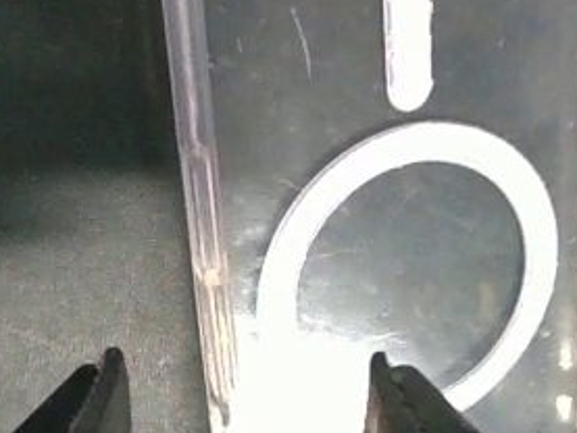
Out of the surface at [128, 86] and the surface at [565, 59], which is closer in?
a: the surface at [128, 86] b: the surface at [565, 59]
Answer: a
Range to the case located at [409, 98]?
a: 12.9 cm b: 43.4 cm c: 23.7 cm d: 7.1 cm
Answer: a
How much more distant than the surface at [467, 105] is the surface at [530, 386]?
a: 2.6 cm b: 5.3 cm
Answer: a
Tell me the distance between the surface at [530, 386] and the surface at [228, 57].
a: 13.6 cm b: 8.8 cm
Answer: b
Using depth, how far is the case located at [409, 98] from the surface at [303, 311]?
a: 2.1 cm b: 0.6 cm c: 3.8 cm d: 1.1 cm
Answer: c
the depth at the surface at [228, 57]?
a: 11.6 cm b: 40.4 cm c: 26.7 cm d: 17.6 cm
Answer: a
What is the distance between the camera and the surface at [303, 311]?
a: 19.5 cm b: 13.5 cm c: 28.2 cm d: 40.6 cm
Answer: b
